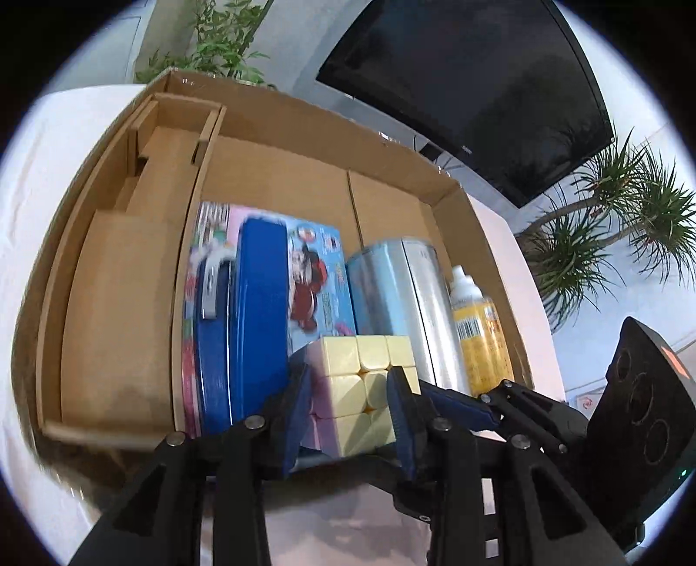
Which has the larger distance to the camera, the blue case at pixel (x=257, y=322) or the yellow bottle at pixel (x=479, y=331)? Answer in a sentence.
Of the blue case at pixel (x=257, y=322) and the yellow bottle at pixel (x=479, y=331), the camera is farther from the yellow bottle.
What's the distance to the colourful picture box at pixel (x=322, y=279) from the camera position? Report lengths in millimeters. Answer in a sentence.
The estimated depth of the colourful picture box at pixel (x=322, y=279) from the camera is 214 millimeters.
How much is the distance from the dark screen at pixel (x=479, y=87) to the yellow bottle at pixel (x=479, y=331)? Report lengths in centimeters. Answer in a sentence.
The real-world distance between the dark screen at pixel (x=479, y=87) and the yellow bottle at pixel (x=479, y=331) is approximately 73.6 centimeters.
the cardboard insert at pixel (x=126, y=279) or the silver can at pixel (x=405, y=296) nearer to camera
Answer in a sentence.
Of the cardboard insert at pixel (x=126, y=279) and the silver can at pixel (x=405, y=296), the one in front from the camera's view is the cardboard insert.
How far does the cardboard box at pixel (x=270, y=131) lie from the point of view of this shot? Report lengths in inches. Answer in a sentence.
In this image, the depth of the cardboard box at pixel (x=270, y=131) is roughly 10.7 inches.
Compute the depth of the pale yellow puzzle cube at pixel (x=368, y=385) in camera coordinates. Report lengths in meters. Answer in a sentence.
Looking through the camera, the pale yellow puzzle cube at pixel (x=368, y=385) is about 0.121 meters away.
